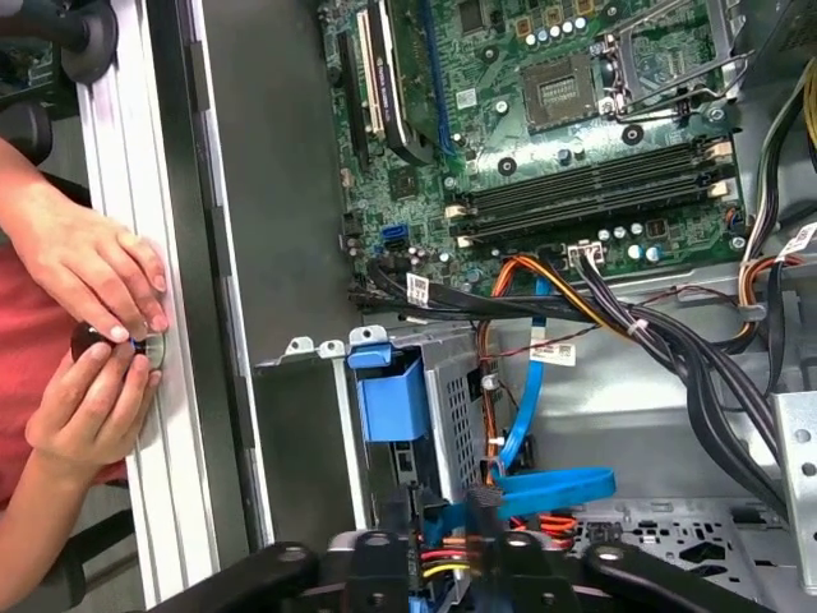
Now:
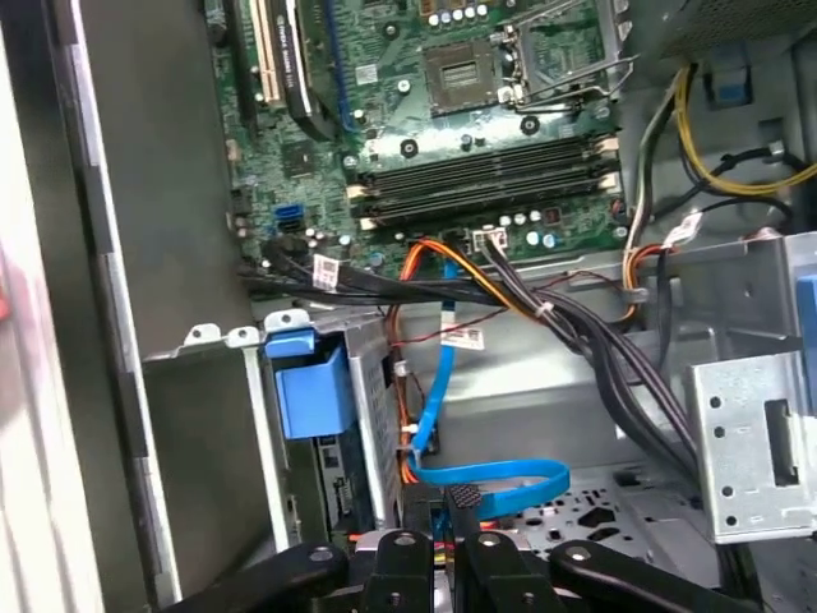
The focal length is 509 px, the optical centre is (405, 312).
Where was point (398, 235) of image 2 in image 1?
[495, 252]
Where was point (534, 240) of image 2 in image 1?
[635, 254]
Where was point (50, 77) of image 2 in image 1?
[189, 137]
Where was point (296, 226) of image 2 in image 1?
[401, 245]
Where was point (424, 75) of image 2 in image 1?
[522, 94]
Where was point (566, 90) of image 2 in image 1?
[672, 94]
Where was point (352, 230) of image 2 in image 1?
[452, 247]
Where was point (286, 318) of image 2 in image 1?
[367, 333]
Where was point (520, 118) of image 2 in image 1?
[622, 128]
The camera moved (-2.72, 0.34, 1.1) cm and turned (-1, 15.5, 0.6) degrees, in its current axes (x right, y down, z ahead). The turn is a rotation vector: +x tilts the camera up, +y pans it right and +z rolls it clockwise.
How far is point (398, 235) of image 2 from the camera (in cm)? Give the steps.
In image 1: (495, 252)
Lens distortion: small
Without the rotation = (495, 252) rotated by (1, -15.5, -0.6) degrees = (356, 243)
Shift in x = 356 - 398 = -42 px
Pixels from centre = 356 - 405 = -49 px
Depth = (focal length * move right - pixels from centre * move ahead) / shift = (509 * (-2.72) - (-49) * 1.1) / (-42) = (-1384.48 - (-53.9)) / (-42) = -1330.58 / (-42) = 31.7 cm
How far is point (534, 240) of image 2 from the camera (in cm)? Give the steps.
In image 1: (635, 254)
Lens distortion: small
Without the rotation = (635, 254) rotated by (1, -15.5, -0.6) degrees = (484, 248)
Shift in x = 484 - 534 = -50 px
Pixels from centre = 484 - 405 = 79 px
Depth = (focal length * move right - pixels from centre * move ahead) / shift = (509 * (-2.72) - 79 * 1.1) / (-50) = (-1384.48 - 86.9) / (-50) = -1471.38 / (-50) = 29.4 cm
